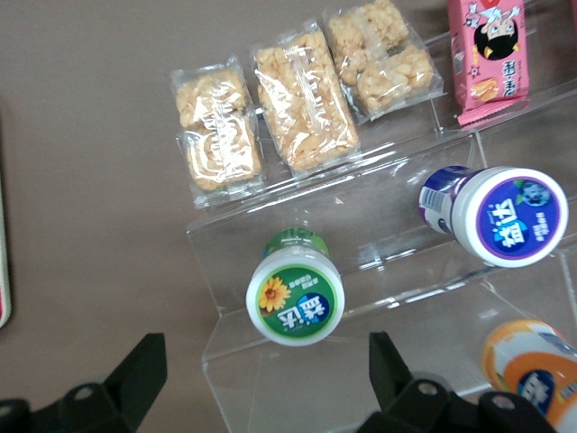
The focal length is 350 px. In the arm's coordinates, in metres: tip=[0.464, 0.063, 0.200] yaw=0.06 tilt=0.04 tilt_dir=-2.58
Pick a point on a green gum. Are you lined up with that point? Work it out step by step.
Green gum: at (295, 290)
Spot straight below the gripper: (277, 303)
Offset right in the image ≈ 0.010 m
Offset up in the image ≈ 0.007 m
Image right, in the arm's axes = (cos(yaw), sin(yaw)) = (cos(0.06), sin(0.06)) = (0.998, 0.060)
Image up, in the arm's axes = (-sin(yaw), cos(yaw)) = (-0.060, 0.998)
Move = offset right * image right + offset up * image up = 0.010 * (0.998, 0.060) + 0.007 * (-0.060, 0.998) = (0.010, 0.008) m
Goal = tip + move = (0.464, 0.063) + (0.010, 0.008) = (0.474, 0.071) m
Distance to move = sqrt(0.010^2 + 0.008^2) = 0.013 m
Lined up (within 0.02 m)? 0.013 < 0.02, so yes
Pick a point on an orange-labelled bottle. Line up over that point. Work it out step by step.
Orange-labelled bottle: at (531, 373)
Spot straight below the gripper: (277, 303)
Offset right in the image ≈ 0.131 m
Offset up in the image ≈ -0.033 m
Image right, in the arm's axes = (cos(yaw), sin(yaw)) = (cos(0.06), sin(0.06)) = (0.998, 0.060)
Image up, in the arm's axes = (-sin(yaw), cos(yaw)) = (-0.060, 0.998)
Move = offset right * image right + offset up * image up = 0.131 * (0.998, 0.060) + (-0.033) * (-0.060, 0.998) = (0.133, -0.025) m
Goal = tip + move = (0.464, 0.063) + (0.133, -0.025) = (0.597, 0.038) m
Distance to move = sqrt(0.133^2 + (-0.025)^2) = 0.135 m
Already lined up (within 0.02 m)? 0.135 >= 0.02, so no
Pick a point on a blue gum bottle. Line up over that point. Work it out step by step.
Blue gum bottle: at (495, 214)
Spot straight below the gripper: (277, 303)
Offset right in the image ≈ 0.118 m
Offset up in the image ≈ 0.048 m
Image right, in the arm's axes = (cos(yaw), sin(yaw)) = (cos(0.06), sin(0.06)) = (0.998, 0.060)
Image up, in the arm's axes = (-sin(yaw), cos(yaw)) = (-0.060, 0.998)
Move = offset right * image right + offset up * image up = 0.118 * (0.998, 0.060) + 0.048 * (-0.060, 0.998) = (0.115, 0.055) m
Goal = tip + move = (0.464, 0.063) + (0.115, 0.055) = (0.579, 0.118) m
Distance to move = sqrt(0.115^2 + 0.055^2) = 0.127 m
Already lined up (within 0.02 m)? 0.127 >= 0.02, so no
